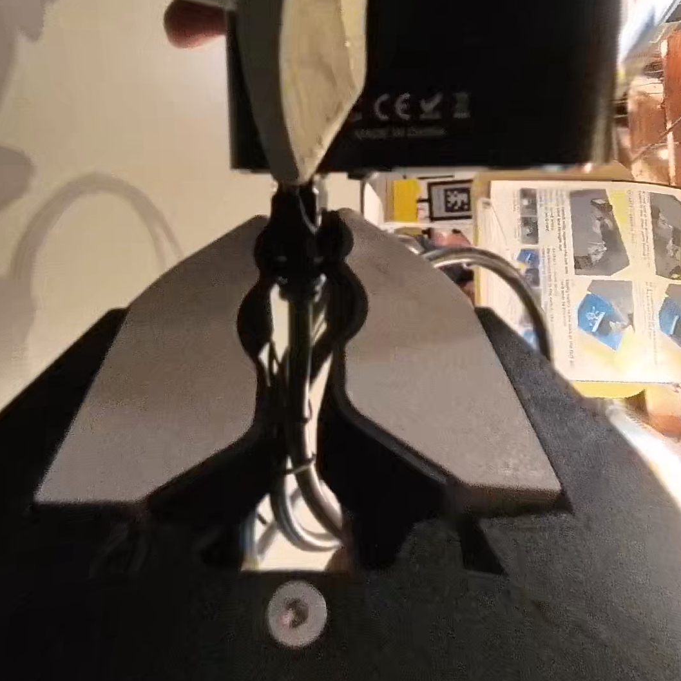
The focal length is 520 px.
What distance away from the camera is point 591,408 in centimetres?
8.1

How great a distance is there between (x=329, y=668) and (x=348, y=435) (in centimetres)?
2.9

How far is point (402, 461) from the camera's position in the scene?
72mm

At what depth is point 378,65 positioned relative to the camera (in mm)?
91

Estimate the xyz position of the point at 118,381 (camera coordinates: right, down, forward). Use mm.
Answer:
(-35, 5, 80)

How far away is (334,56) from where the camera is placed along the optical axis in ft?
0.264

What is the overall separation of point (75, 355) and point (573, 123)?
3.69 inches

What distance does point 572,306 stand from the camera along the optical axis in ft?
2.460

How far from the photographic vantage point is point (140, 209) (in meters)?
0.202

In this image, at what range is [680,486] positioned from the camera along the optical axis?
106.7 cm

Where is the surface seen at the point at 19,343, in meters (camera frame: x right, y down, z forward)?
(-0.096, -0.001, 0.150)

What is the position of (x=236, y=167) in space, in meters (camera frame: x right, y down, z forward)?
(-0.023, -0.038, 0.105)

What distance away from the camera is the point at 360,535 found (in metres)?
0.088

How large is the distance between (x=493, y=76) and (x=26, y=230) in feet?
0.449

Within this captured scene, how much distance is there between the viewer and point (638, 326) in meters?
0.757
